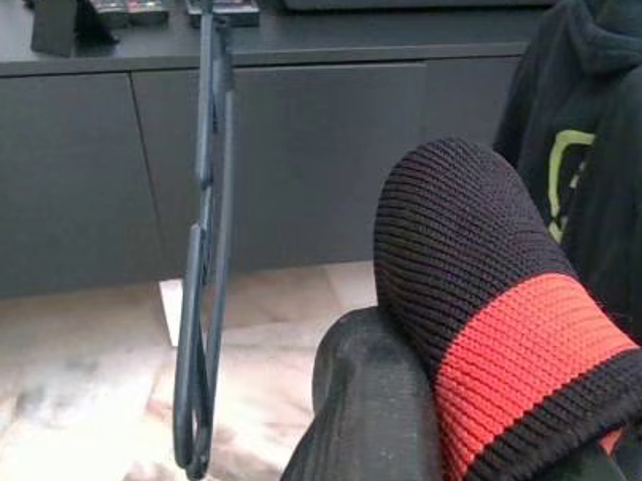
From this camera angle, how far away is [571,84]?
0.376m

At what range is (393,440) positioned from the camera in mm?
61

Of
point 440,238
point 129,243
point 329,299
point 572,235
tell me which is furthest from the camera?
point 329,299

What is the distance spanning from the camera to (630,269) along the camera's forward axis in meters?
0.347

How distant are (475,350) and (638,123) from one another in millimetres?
317

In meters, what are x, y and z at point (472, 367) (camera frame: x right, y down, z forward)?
(0.015, 0.013, 0.064)

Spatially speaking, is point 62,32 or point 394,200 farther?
point 62,32

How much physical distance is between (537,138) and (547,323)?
0.373 m

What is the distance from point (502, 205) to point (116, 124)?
0.845 metres

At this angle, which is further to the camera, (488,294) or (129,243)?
(129,243)

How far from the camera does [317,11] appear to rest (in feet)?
3.226

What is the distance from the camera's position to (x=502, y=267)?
72mm

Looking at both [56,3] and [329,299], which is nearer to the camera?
[56,3]

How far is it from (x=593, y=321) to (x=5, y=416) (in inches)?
46.29

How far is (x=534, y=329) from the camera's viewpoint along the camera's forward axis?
0.063m

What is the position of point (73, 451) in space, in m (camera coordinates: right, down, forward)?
(-0.380, 0.328, 1.016)

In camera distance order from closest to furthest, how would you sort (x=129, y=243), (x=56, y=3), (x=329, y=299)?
(x=56, y=3) < (x=129, y=243) < (x=329, y=299)

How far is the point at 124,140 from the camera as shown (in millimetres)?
879

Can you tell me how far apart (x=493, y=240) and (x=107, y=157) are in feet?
2.855

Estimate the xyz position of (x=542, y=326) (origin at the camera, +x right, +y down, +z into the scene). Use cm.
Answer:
(2.2, 0.9, 6.3)

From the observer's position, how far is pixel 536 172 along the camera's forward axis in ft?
1.373

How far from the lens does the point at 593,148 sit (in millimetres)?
363
